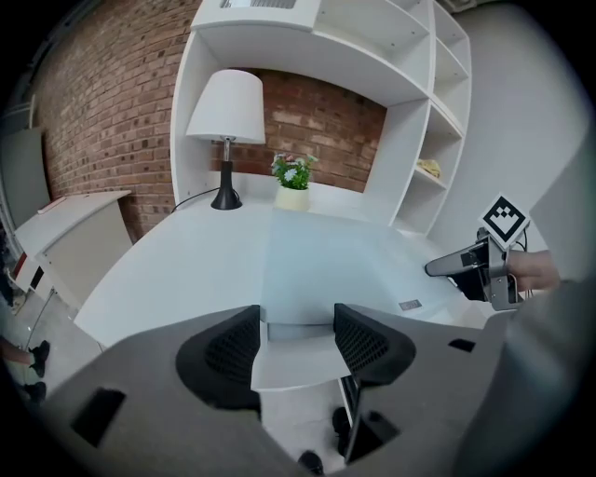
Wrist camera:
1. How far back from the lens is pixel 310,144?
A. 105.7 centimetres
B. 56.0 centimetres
B. 56.0 centimetres
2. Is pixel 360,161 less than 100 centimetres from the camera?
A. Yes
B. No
A. Yes
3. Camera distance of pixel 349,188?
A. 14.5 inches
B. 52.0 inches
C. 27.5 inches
C. 27.5 inches
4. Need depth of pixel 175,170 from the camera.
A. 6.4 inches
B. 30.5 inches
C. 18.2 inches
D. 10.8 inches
D. 10.8 inches
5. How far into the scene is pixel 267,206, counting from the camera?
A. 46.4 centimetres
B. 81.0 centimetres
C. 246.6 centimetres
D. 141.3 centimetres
A. 46.4 centimetres
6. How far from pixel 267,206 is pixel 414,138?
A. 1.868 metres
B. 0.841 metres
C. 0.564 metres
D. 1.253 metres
C. 0.564 metres
